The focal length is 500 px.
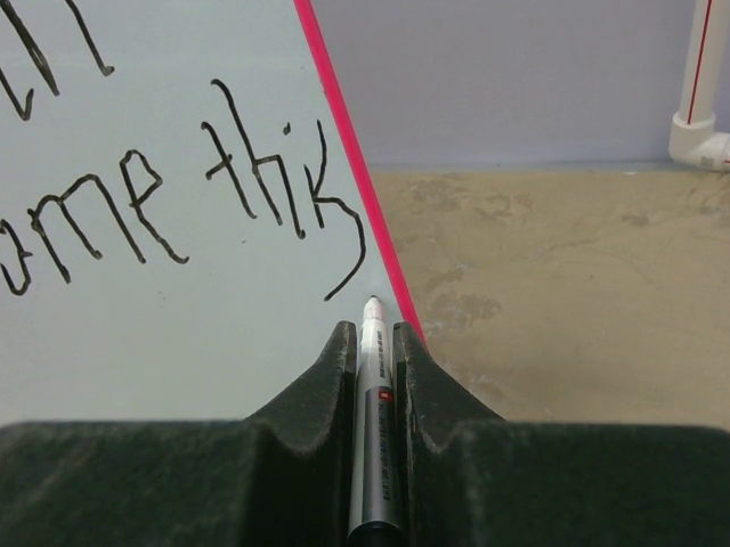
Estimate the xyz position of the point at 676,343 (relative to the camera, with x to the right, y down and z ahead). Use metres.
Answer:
(0.225, 0.051, 0.346)

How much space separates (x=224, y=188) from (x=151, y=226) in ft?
0.114

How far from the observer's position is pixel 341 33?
20.86 inches

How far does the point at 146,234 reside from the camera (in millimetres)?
201

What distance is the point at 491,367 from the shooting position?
1.235 ft

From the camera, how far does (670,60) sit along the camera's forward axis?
0.436m

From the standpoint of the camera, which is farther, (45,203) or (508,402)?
(508,402)

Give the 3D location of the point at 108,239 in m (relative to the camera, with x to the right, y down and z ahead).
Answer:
(-0.104, -0.014, 0.203)

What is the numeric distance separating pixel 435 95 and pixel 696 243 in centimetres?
29.7

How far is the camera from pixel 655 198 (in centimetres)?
44.6

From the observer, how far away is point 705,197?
0.428 metres

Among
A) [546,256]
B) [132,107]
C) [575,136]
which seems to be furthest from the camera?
[575,136]

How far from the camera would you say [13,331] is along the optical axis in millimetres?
219

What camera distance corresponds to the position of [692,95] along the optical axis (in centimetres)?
41.8

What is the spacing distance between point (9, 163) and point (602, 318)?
37.9cm

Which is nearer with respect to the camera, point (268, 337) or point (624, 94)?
point (268, 337)

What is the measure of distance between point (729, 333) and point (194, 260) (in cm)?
35.9

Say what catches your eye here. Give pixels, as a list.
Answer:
- marker [370,439]
